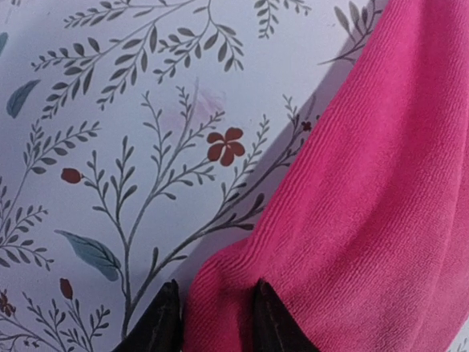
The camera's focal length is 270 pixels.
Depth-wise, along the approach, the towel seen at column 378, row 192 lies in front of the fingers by 0.6 inches.
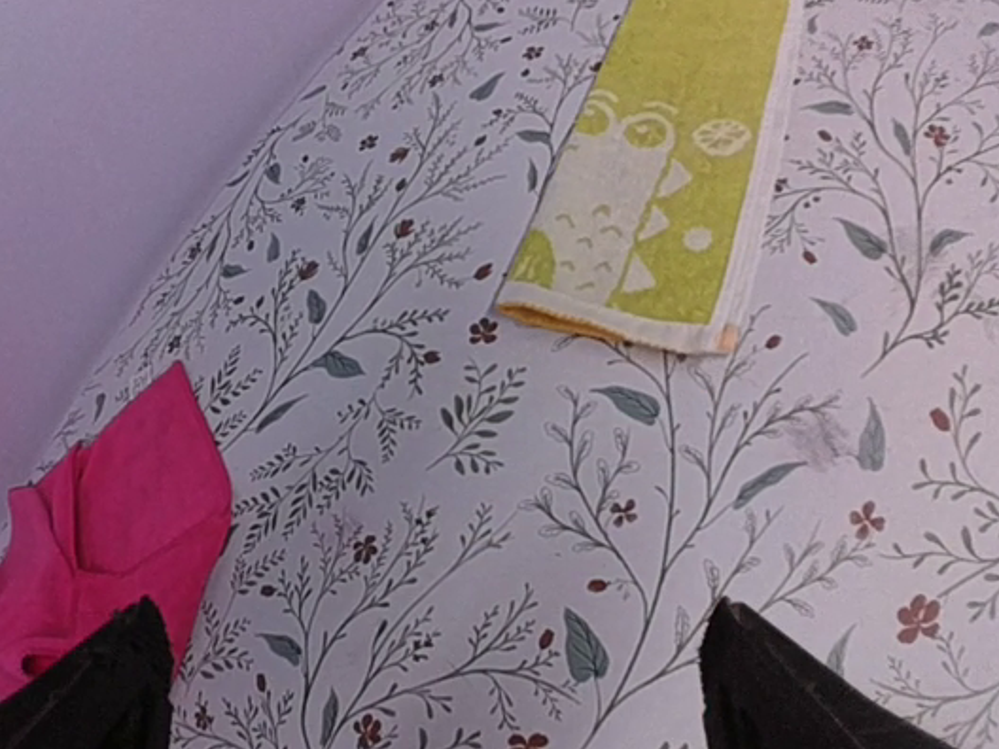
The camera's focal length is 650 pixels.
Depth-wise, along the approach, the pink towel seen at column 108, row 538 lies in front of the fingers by 8.8 inches.
